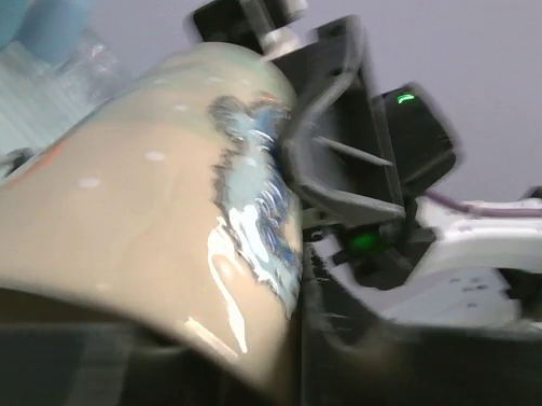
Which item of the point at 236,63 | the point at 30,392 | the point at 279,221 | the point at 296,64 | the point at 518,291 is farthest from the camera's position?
the point at 518,291

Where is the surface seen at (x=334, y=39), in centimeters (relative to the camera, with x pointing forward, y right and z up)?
(20.6, 3.1, 8.0)

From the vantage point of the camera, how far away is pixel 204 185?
0.327 ft

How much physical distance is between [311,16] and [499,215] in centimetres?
48.5

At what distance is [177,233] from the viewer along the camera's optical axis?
0.286ft

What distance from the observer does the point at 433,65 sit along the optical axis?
2.295 feet

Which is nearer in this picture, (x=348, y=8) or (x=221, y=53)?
(x=221, y=53)

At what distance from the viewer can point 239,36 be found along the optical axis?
0.25 metres

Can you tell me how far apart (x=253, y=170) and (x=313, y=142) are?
4.1cm

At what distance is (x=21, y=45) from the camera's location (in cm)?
60.7

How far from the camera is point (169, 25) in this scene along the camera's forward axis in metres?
0.76

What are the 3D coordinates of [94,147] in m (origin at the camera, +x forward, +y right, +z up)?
(0.099, -0.042, 0.013)

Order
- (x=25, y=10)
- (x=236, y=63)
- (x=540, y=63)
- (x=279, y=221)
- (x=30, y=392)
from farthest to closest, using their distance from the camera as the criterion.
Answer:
(x=540, y=63)
(x=25, y=10)
(x=236, y=63)
(x=279, y=221)
(x=30, y=392)

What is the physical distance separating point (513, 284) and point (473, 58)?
403mm

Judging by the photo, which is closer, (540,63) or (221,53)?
(221,53)

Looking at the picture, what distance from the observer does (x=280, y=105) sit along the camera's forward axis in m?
0.16

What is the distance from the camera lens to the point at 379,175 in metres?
0.19

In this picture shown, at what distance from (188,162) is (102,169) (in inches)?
0.79

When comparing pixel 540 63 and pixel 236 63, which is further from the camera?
pixel 540 63

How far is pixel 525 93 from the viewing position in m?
0.68

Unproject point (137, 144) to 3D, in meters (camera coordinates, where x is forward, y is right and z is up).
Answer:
(0.101, -0.032, 0.014)

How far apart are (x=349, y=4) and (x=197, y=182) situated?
698 millimetres

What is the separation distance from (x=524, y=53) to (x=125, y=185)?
0.76 metres
